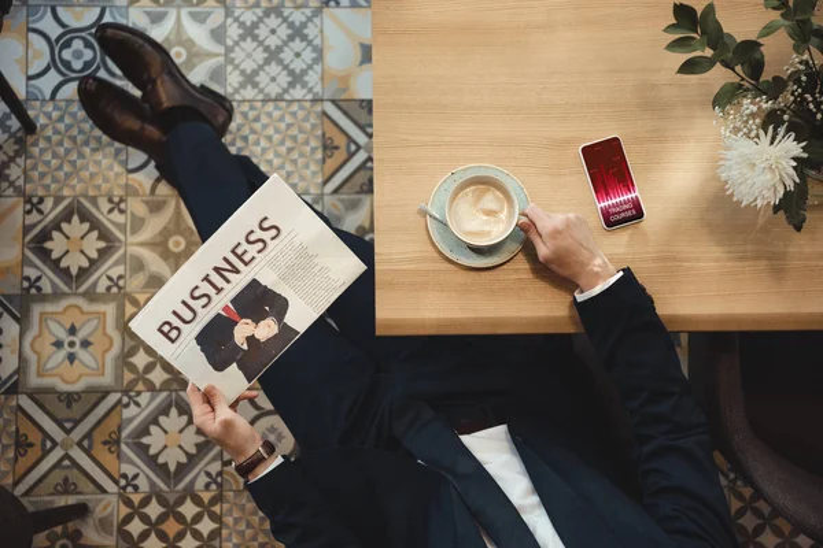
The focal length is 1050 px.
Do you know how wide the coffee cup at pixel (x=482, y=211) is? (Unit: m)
0.11 m

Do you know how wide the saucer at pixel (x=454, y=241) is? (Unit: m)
0.15 m

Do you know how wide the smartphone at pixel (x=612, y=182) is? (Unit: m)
0.07 m

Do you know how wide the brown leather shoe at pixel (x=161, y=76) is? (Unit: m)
0.10 m

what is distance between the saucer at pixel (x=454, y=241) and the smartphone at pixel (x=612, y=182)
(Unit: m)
0.25 m

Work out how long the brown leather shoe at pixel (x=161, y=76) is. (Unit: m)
0.33 m

